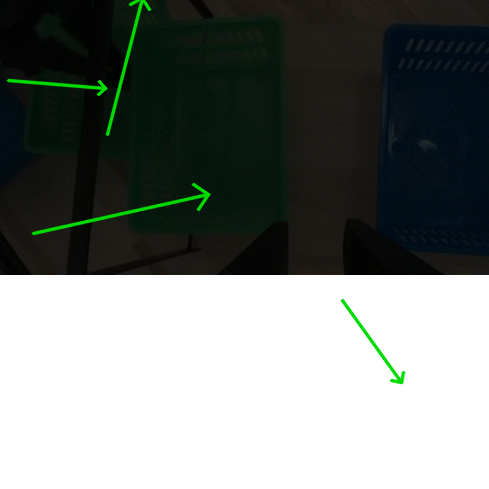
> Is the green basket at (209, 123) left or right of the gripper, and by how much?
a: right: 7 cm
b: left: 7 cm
b
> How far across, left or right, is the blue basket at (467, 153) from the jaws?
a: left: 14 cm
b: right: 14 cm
b
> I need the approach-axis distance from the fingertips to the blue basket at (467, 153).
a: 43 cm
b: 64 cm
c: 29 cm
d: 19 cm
d
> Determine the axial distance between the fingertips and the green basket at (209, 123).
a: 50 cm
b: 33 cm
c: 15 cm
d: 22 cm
d
